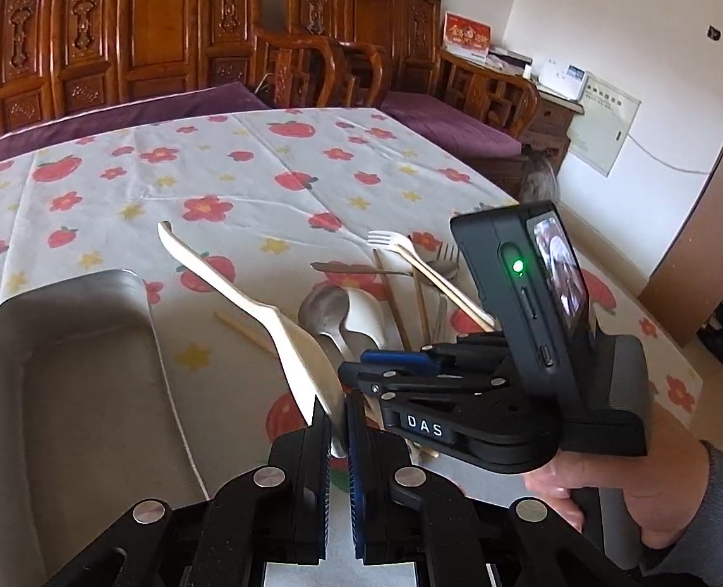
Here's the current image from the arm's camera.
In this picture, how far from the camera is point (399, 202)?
~47.6 centimeters
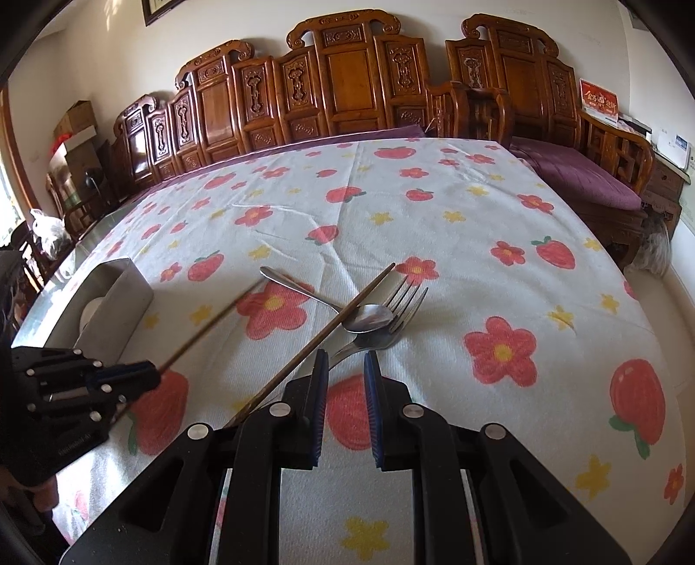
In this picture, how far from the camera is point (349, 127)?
~103.6 centimeters
